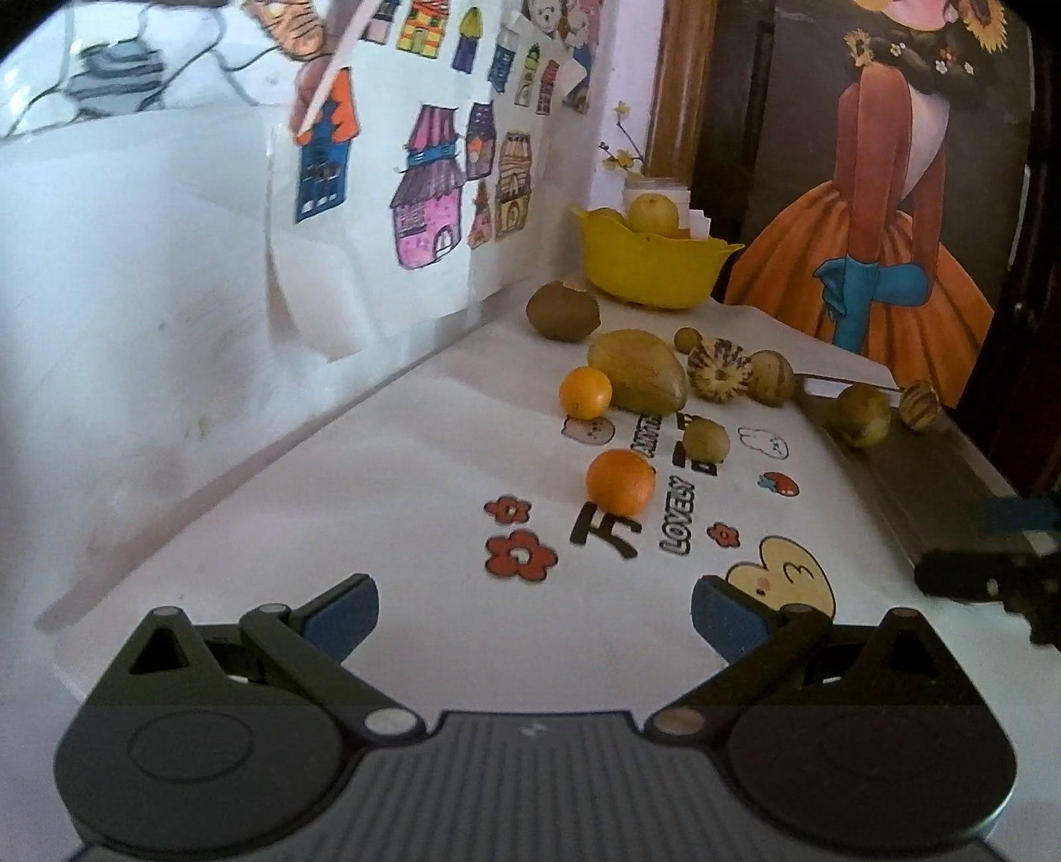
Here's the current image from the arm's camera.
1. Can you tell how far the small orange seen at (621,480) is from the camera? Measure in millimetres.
229 millimetres
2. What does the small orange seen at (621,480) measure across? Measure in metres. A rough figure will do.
0.03 metres
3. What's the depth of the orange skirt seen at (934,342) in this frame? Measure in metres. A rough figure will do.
0.74 metres
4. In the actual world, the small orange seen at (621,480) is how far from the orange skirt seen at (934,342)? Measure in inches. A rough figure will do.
38 inches
